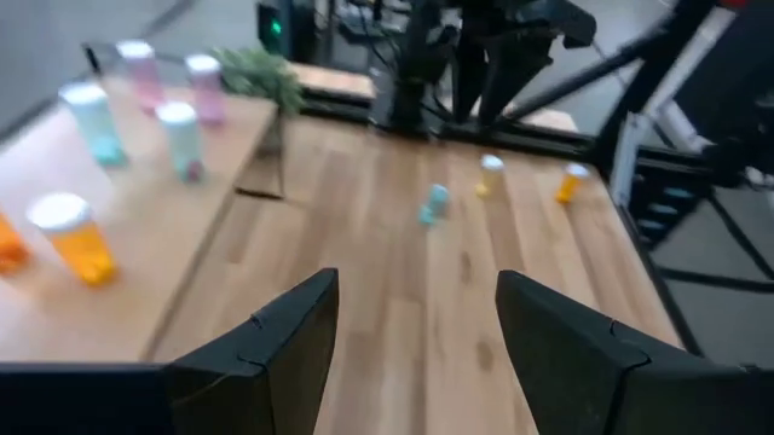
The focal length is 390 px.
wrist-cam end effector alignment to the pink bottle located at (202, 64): 0.183 m to the left and 0.068 m up
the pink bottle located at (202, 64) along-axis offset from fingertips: 0.289 m
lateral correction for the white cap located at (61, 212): left
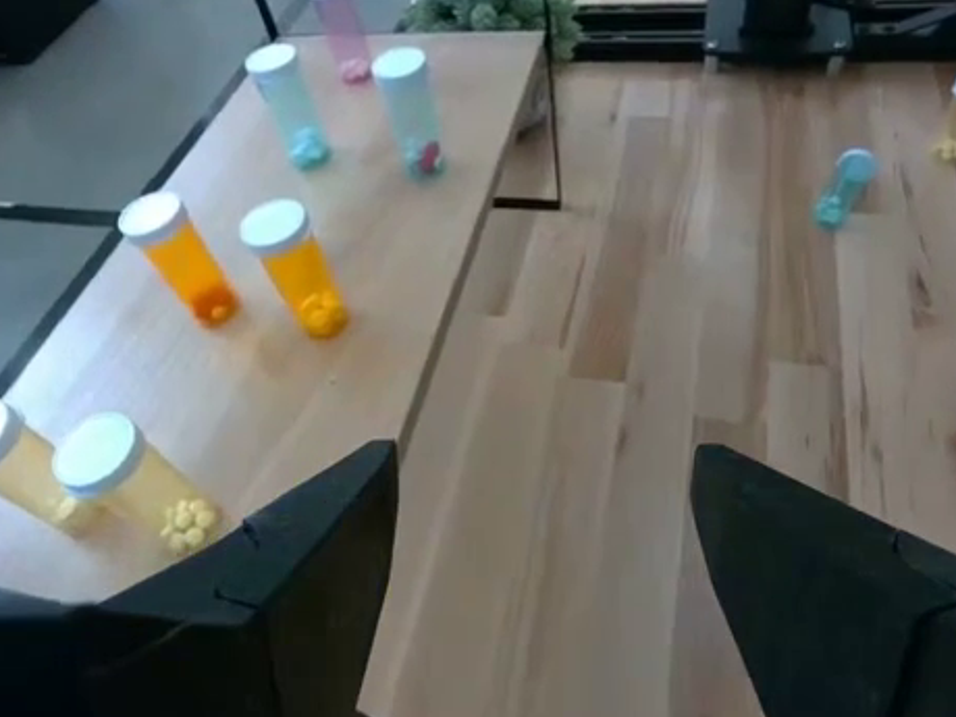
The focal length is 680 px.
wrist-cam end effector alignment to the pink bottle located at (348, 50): 0.105 m to the left and 0.093 m up
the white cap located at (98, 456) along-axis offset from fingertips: 0.084 m
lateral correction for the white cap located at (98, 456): left
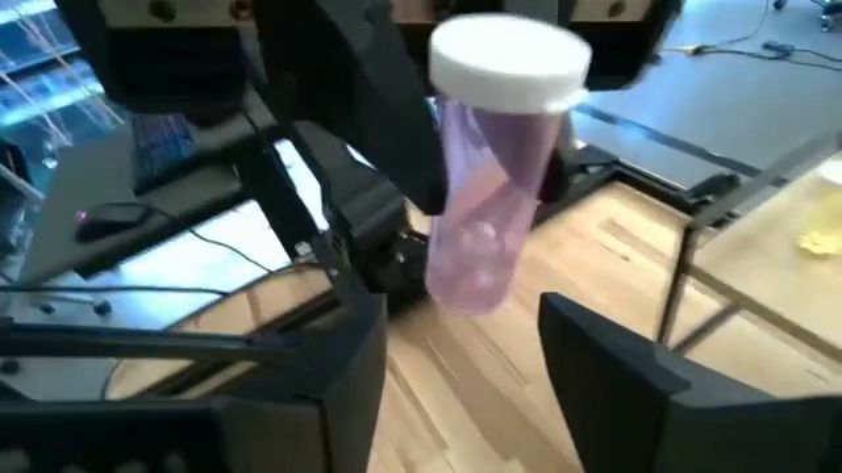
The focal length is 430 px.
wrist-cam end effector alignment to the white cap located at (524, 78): 0.005 m to the right and 0.056 m up
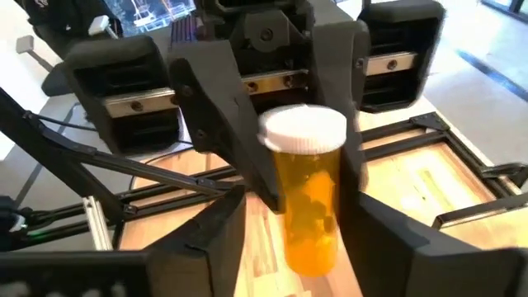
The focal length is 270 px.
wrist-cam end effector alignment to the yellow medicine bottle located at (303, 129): 0.001 m to the right and 0.030 m up
